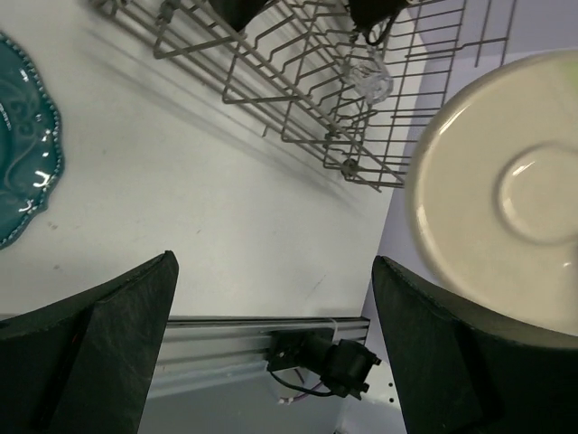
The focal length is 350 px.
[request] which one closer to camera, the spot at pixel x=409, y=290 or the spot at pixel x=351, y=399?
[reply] the spot at pixel x=409, y=290
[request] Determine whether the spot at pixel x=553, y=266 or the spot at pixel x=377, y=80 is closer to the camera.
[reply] the spot at pixel x=553, y=266
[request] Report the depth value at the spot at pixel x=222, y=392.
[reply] 53.2 centimetres
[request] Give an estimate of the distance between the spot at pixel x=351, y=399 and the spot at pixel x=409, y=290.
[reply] 90.9 centimetres
